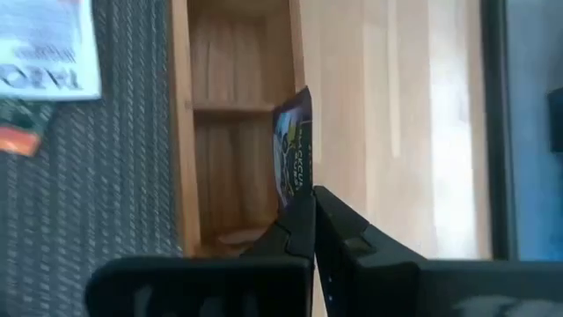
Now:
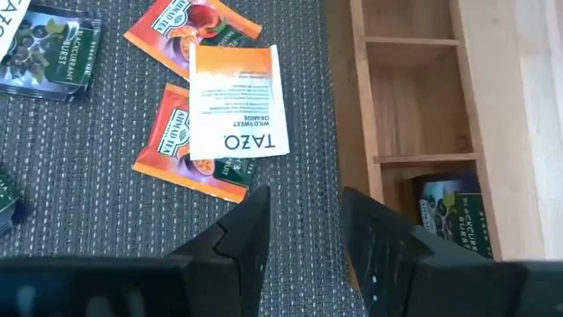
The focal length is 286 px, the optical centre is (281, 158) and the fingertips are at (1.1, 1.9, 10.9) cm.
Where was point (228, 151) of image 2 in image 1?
[10, 89]
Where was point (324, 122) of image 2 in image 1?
[154, 67]
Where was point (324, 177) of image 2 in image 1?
[152, 129]
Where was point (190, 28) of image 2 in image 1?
out of view
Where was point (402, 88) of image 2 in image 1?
[245, 40]
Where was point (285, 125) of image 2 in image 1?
[97, 64]
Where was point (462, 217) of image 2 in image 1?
[296, 153]
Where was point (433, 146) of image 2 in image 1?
[270, 98]
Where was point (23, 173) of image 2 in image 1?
out of view
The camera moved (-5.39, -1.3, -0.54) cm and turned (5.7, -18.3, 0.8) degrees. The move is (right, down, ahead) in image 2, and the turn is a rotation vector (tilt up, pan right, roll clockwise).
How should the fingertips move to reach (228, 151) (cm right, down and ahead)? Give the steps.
In image 1: (10, 89)
Lens distortion: small
Without the rotation = (10, 89) rotated by (-5.7, 18.3, -0.8) degrees = (149, 132)
Disparity in x = 149 - 228 = -79 px
Pixels from centre = 149 - 281 = -132 px
Depth = (focal length · move right - pixels from centre · move ahead) / disparity = (286 · (-5.39) - (-132) · (-0.54)) / (-79) = (-1541.54 - 71.28) / (-79) = -1612.82 / (-79) = 20.4 cm
Right of the camera = (x - centre x) · depth / focal length = (228 - 281) · 20.4 / 286 = -3.8 cm
Down from the camera = (y - centre y) · depth / focal length = (151 - 158) · 20.4 / 286 = -0.5 cm
Offset = (right, down, depth) - fingertips = (-3.8, -0.5, 20.4) - (1.1, 1.9, 10.9) = (-4.9, -2.4, 9.5) cm
Is that point where the fingertips would close? no
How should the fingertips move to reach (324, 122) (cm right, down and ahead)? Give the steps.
In image 1: (154, 67)
Lens distortion: small
Without the rotation = (154, 67) rotated by (-5.7, 18.3, -0.8) degrees = (254, 105)
Disparity in x = 254 - 324 = -70 px
Pixels from centre = 254 - 281 = -27 px
Depth = (focal length · move right - pixels from centre · move ahead) / disparity = (286 · (-5.39) - (-27) · (-0.54)) / (-70) = (-1541.54 - 14.58) / (-70) = -1556.12 / (-70) = 22.2 cm
Right of the camera = (x - centre x) · depth / focal length = (324 - 281) · 22.2 / 286 = 3.3 cm
Down from the camera = (y - centre y) · depth / focal length = (122 - 158) · 22.2 / 286 = -2.8 cm
Offset = (right, down, depth) - fingertips = (3.3, -2.8, 22.2) - (1.1, 1.9, 10.9) = (2.2, -4.7, 11.3) cm
Is that point where the fingertips would close? no
